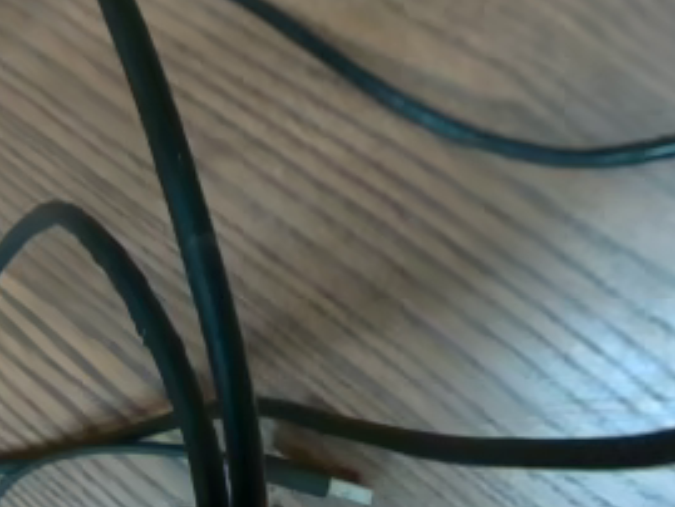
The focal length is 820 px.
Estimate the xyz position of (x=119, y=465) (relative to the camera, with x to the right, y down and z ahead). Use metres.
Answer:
(-0.063, 0.061, 0.230)

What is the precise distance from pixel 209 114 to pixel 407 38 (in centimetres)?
5.8

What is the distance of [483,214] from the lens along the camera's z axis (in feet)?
0.722

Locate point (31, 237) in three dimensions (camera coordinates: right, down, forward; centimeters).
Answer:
(-9.1, -0.5, 23.4)

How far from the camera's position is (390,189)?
223 mm

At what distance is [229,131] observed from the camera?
0.749 feet

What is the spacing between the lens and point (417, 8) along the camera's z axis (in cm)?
22.3

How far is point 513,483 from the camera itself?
8.58 inches

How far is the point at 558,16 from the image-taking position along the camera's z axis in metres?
0.219

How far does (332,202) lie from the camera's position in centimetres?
22.5

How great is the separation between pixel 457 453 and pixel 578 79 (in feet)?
0.335

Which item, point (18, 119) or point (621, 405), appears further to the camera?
point (18, 119)

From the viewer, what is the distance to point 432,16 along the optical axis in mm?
223

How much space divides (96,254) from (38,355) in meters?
0.036

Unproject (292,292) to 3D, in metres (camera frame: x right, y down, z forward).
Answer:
(-0.013, 0.011, 0.225)

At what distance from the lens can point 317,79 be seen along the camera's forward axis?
0.226 m

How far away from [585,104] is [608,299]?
1.99 inches

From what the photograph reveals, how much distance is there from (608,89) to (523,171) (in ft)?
0.096

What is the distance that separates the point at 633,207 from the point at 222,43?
0.118 meters
